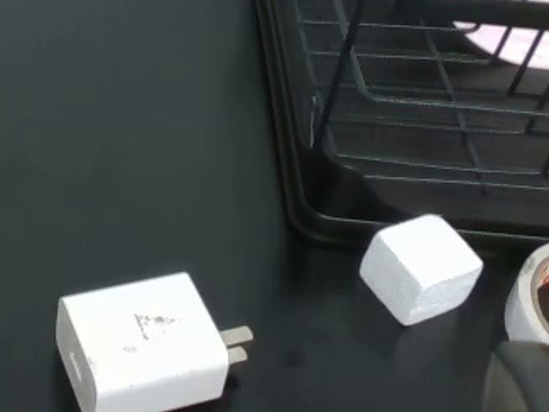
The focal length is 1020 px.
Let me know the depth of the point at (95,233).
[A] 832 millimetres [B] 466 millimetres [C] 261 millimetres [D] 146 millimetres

[B]

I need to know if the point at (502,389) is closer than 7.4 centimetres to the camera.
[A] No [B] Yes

[A]

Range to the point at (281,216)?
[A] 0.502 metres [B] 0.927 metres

[A]

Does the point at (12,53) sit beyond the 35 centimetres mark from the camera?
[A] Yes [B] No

[A]

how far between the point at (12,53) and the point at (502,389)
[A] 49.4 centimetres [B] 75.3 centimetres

[A]

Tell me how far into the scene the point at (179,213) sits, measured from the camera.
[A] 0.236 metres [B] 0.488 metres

[B]

